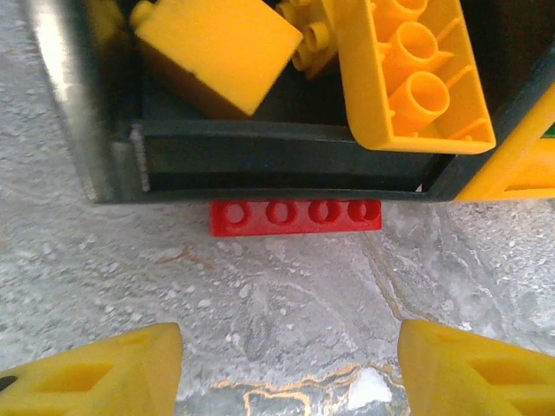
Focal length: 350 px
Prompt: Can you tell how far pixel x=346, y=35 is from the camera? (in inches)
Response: 3.9 in

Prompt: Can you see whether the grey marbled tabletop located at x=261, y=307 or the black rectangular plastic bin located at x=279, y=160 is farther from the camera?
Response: the grey marbled tabletop

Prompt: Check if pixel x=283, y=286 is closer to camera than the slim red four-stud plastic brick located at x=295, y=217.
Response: no

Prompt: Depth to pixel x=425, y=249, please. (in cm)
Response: 15.9 cm

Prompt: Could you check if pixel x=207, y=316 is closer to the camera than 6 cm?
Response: no

